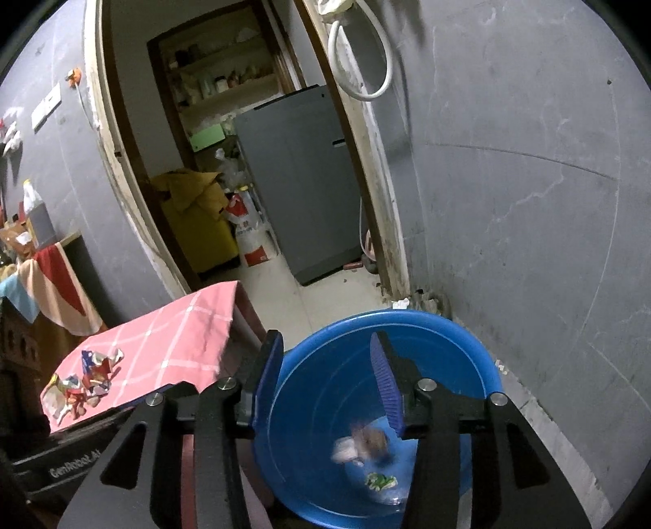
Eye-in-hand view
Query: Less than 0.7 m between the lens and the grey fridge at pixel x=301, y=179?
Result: Nope.
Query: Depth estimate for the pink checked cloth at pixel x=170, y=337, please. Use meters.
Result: Estimated at 0.265 m.
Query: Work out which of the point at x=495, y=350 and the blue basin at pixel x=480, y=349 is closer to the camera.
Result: That's the blue basin at pixel x=480, y=349.
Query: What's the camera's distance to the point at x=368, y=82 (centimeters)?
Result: Depth: 54.8 cm.
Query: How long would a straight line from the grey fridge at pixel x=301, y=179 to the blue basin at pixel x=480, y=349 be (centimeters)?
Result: The distance is about 94.6 cm.
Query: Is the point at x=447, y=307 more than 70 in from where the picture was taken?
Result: Nope.
